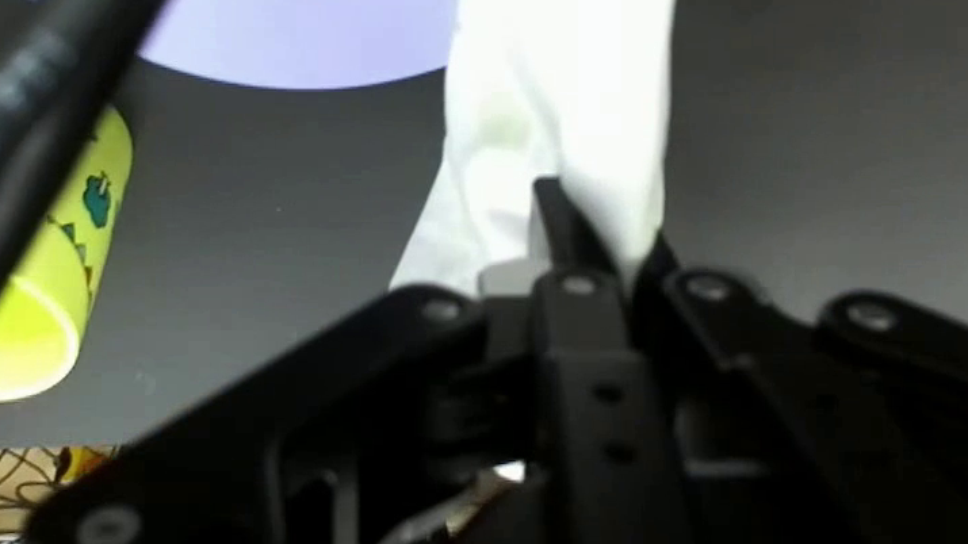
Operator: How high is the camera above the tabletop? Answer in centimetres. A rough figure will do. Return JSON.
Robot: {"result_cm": 29}
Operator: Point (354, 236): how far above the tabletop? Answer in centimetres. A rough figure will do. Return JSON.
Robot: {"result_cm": 0}
